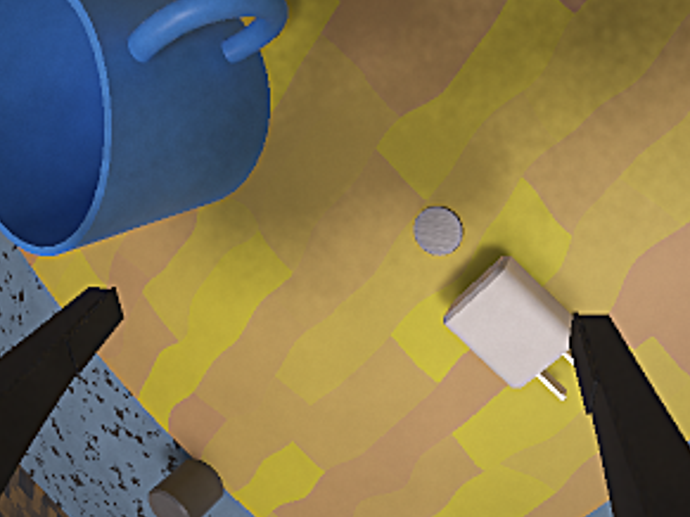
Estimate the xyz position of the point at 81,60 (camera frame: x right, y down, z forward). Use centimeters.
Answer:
(-11.8, -8.0, 22.7)

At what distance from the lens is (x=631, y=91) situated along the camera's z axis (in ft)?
0.550

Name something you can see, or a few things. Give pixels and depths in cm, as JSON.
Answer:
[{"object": "mug", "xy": [155, 105], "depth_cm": 16.4}, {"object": "plug", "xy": [513, 326], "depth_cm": 18.7}, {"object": "coin", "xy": [437, 231], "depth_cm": 20.8}, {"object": "cylinder", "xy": [186, 494], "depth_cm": 27.9}]

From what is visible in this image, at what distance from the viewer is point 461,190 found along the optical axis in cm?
20.2

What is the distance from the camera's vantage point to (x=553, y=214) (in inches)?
7.52

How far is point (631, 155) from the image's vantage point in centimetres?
17.4

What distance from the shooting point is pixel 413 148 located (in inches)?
8.05

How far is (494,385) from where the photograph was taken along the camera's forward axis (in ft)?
0.721

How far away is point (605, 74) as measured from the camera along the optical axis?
17.0 cm

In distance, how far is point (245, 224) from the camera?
244 mm
